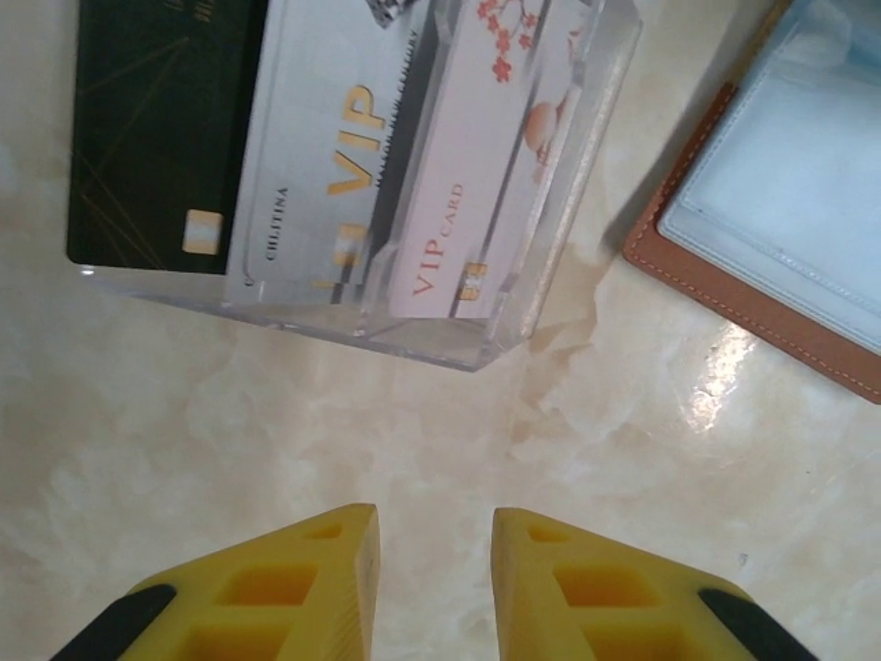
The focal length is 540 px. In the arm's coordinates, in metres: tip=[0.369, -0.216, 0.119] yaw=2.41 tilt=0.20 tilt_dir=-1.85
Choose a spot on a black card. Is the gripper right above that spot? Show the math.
Black card: at (167, 68)
Going straight down, the gripper lands at: (461, 356)
Error right in the image ≈ -0.063 m
Error up in the image ≈ 0.082 m
Image right, in the arm's axes = (cos(yaw), sin(yaw)) = (cos(2.41), sin(2.41)) = (-0.744, 0.668)
Image up, in the arm's axes = (-sin(yaw), cos(yaw)) = (-0.668, -0.744)
Move = error right × image right + error up × image up = -0.063 × (-0.744, 0.668) + 0.082 × (-0.668, -0.744) = (-0.008, -0.103) m
New position = tip + move = (0.369, -0.216) + (-0.008, -0.103) = (0.361, -0.319) m
Length of the move = √((-0.008)² + (-0.103)²) = 0.103 m
Lined up (within 0.02 m)? 0.103 ≥ 0.02, so no
